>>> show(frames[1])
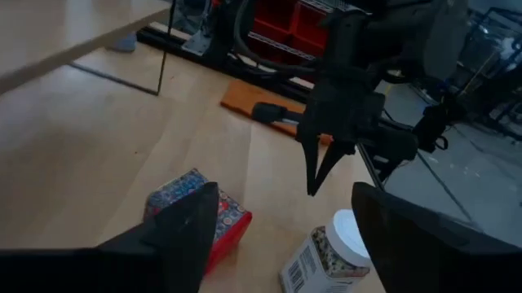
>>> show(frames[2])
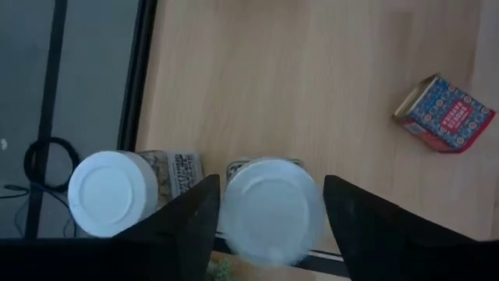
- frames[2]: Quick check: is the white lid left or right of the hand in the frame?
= left
